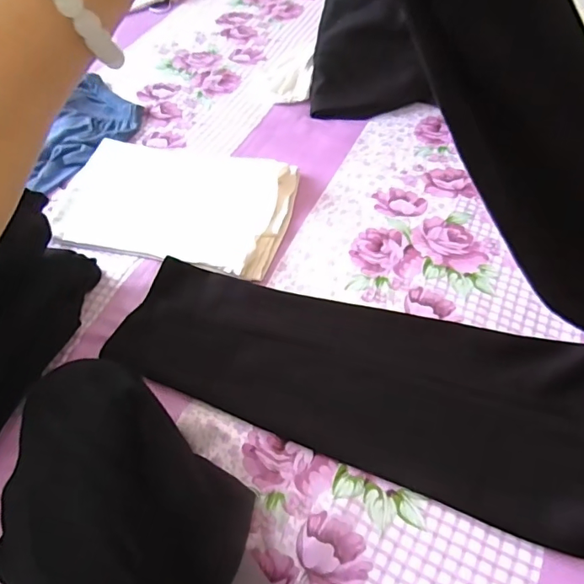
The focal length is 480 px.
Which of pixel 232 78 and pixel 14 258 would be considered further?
pixel 232 78

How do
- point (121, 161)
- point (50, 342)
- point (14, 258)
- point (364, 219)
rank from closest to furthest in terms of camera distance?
point (14, 258), point (50, 342), point (364, 219), point (121, 161)

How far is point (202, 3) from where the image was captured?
116.6 centimetres

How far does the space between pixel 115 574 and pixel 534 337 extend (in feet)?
1.731

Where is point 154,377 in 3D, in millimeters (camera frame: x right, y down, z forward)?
(-164, 102, 579)

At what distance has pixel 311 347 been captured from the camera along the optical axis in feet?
1.845

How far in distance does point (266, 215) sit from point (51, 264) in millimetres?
297

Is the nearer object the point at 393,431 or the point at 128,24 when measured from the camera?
the point at 393,431

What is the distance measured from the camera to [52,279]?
1.931 feet

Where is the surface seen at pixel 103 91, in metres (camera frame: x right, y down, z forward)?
(-0.372, -0.396, 0.956)

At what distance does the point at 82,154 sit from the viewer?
2.760 feet

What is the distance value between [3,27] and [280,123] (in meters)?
0.732

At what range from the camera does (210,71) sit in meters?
0.992

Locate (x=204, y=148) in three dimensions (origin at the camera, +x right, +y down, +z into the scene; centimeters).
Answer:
(-15.5, -25.3, 85.5)

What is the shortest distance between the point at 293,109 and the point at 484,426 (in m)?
0.647

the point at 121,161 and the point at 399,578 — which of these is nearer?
the point at 399,578

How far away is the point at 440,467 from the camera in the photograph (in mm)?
513

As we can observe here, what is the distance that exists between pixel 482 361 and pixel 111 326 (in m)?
0.458

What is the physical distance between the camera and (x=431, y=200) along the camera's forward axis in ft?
2.433

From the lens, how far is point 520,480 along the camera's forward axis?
0.490 metres

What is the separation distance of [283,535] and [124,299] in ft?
1.185

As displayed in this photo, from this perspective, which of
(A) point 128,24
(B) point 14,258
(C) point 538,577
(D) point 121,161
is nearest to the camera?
(C) point 538,577

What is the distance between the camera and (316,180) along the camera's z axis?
786mm
